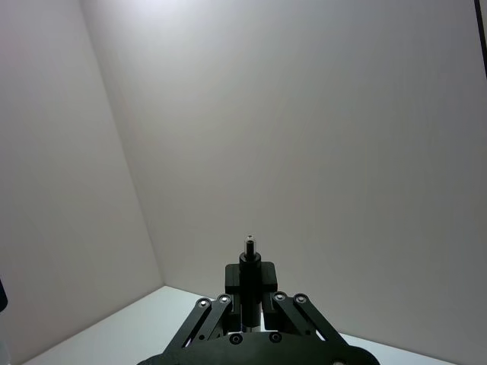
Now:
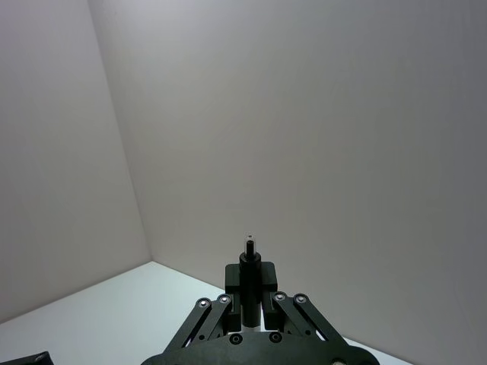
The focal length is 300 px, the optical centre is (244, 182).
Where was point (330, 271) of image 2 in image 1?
[327, 278]
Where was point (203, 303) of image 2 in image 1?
on the gripper
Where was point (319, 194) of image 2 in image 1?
[314, 219]
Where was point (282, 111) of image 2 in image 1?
[280, 157]
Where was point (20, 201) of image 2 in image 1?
[50, 243]
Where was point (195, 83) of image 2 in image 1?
[203, 133]
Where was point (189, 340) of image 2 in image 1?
on the gripper
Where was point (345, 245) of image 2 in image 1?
[337, 257]
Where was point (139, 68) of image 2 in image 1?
[148, 119]
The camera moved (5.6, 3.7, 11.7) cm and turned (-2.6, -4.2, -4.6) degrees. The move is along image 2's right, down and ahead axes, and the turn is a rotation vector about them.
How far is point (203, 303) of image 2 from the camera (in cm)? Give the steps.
Same point in image 1: it moves with the camera, so can't triangulate
Estimated depth ~ 13.9 cm
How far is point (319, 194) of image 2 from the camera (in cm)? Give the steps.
Same point in image 1: (314, 219)
Lens distortion: small
Without the rotation = (314, 219) rotated by (2.6, 4.2, 4.6) degrees = (334, 212)
Parallax in y = 212 - 194 = 18 px
Pixels from centre = 212 - 182 = 30 px
Depth = (focal length * move down - pixels from centre * move ahead) / parallax = (300 * 3.7 - 30 * 11.7) / 18 = (1110 - 351) / 18 = 759 / 18 = 42.2 cm
